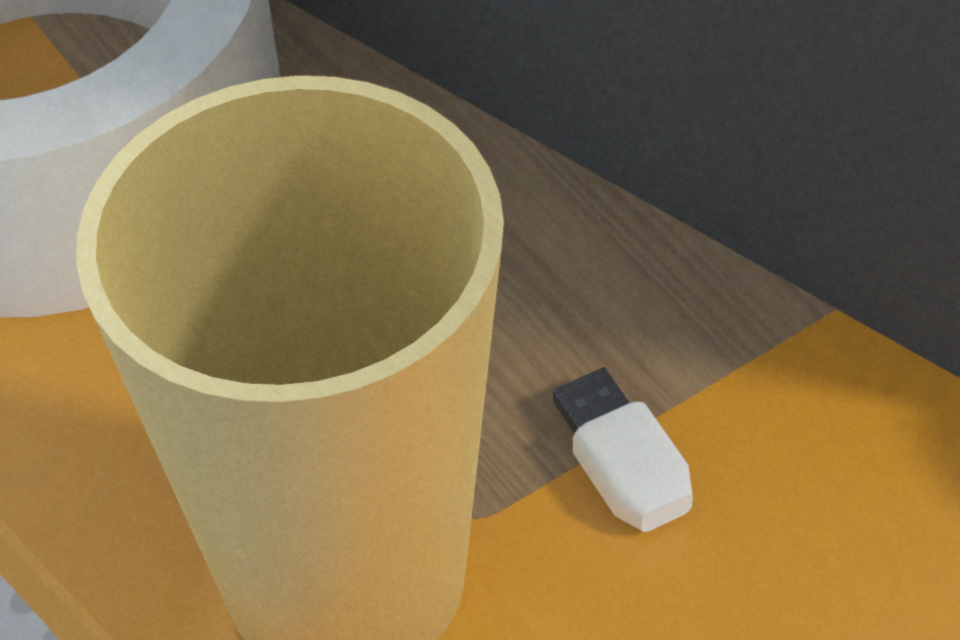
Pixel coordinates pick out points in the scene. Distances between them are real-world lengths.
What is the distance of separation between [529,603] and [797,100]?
0.109 metres

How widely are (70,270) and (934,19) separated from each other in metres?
0.183

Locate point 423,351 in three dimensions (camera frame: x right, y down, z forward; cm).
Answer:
(-0.8, 0.5, 31.2)

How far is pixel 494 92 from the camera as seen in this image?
474 mm

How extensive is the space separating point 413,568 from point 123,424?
0.304ft

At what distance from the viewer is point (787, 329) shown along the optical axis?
0.440m

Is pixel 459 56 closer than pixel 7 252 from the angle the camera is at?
No

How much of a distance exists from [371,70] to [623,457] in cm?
12.8

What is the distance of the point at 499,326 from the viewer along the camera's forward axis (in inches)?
17.44

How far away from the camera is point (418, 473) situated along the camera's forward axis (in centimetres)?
33.9

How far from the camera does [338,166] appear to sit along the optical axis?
35.7cm

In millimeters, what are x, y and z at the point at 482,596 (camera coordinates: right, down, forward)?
(0, 52, 403)

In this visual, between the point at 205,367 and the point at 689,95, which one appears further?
the point at 689,95

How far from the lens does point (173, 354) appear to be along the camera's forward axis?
1.195 feet

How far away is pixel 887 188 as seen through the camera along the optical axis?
0.407 meters

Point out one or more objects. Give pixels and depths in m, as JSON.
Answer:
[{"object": "cup", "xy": [304, 290], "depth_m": 0.379}]

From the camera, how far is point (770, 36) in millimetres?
401

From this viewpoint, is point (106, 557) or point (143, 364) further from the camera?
point (106, 557)
